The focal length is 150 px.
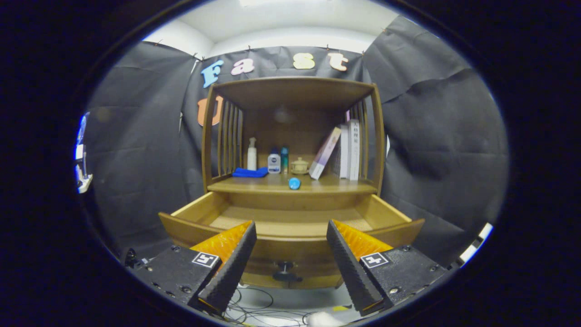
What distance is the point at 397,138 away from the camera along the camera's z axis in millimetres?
803

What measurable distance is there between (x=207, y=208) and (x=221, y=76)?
1361 millimetres

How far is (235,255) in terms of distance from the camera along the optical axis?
0.08 meters

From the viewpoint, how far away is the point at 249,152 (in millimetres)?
691

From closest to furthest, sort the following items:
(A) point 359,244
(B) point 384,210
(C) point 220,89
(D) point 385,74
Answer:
(A) point 359,244 < (B) point 384,210 < (C) point 220,89 < (D) point 385,74

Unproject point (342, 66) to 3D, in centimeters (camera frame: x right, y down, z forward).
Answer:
(45.9, -110.9, 102.9)

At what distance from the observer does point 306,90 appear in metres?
0.46

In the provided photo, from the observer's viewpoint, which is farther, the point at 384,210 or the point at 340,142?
the point at 340,142

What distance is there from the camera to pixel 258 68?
1.04m

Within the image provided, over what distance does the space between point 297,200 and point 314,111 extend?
0.52m

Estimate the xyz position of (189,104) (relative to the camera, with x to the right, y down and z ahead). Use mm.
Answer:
(-947, -631, 937)

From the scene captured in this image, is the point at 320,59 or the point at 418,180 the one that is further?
the point at 320,59

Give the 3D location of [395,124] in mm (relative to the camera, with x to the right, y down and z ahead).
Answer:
(704, -329, 799)

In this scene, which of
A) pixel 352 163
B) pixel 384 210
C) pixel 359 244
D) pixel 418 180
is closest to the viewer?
pixel 359 244

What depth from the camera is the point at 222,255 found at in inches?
2.91

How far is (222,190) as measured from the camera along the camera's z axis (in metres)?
0.40

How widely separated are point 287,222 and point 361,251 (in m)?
0.37

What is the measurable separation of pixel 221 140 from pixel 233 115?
0.560ft

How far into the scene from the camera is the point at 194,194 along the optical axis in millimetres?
1030

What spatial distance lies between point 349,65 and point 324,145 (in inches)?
46.90

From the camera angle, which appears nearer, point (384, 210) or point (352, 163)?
point (384, 210)

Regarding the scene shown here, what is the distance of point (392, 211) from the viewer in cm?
27.4

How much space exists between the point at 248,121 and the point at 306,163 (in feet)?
1.30
